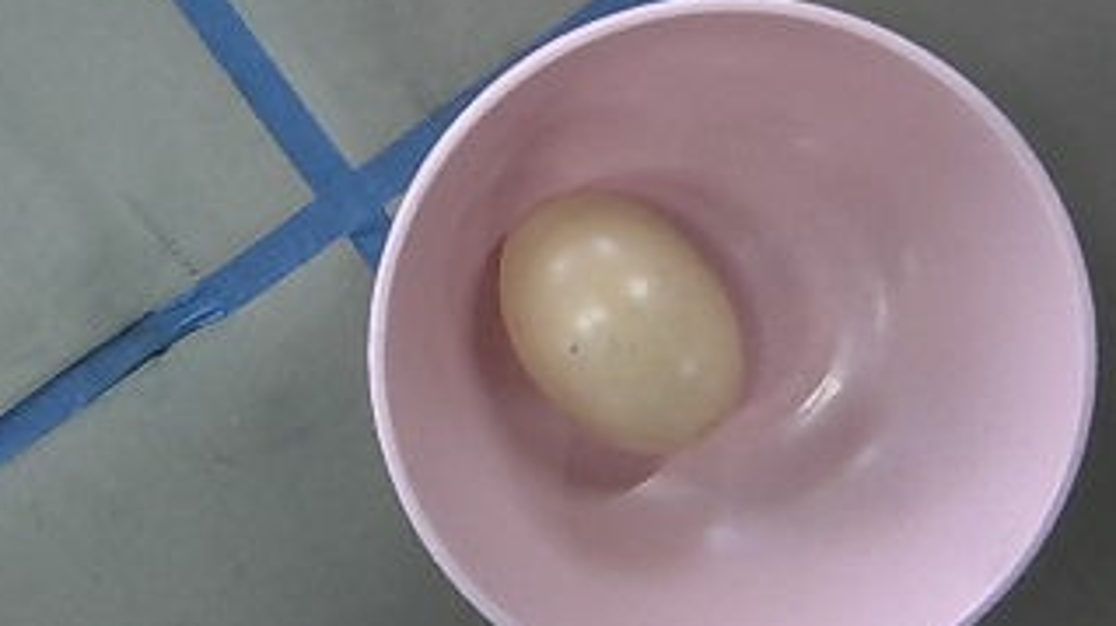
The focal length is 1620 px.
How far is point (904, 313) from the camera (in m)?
0.34
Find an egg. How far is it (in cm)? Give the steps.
Location: (624, 326)
Edges: (523, 222), (718, 417)
Size in the image = sqrt((718 - 523)**2 + (417 - 222)**2) = 276 px
Physical size ~ 5.7 cm
Depth = focal length * physical size / size in the image = 1620 * 5.7 / 276 = 33.5 cm
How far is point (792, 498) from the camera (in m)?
0.35
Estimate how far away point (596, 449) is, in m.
0.35
